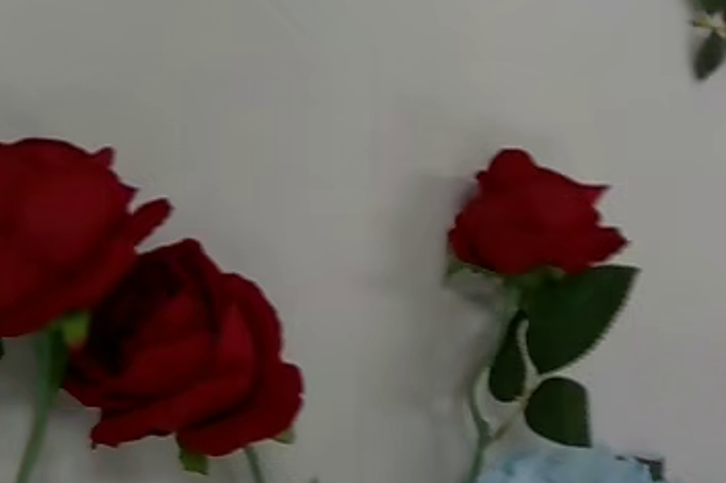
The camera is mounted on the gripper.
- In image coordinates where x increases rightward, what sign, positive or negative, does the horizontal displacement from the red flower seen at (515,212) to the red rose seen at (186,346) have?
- Negative
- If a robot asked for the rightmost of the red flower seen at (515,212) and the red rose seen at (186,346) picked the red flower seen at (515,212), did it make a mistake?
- No
